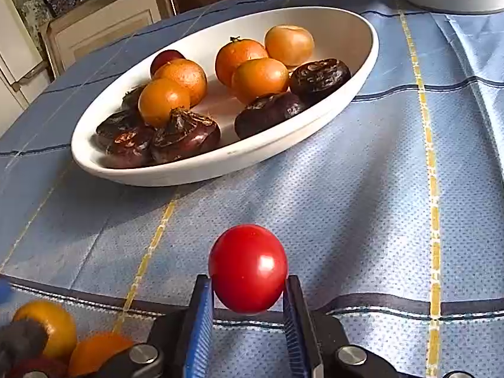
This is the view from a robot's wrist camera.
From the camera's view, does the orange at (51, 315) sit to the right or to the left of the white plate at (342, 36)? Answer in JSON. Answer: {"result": "left"}
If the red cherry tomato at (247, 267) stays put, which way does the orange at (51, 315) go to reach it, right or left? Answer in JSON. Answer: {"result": "right"}
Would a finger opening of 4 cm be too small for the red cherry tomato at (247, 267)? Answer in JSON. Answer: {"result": false}
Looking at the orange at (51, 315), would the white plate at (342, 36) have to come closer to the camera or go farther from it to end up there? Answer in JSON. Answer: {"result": "closer"}
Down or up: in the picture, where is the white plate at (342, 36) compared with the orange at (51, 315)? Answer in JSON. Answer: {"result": "up"}
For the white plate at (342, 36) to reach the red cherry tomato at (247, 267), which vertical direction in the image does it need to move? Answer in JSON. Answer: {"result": "down"}
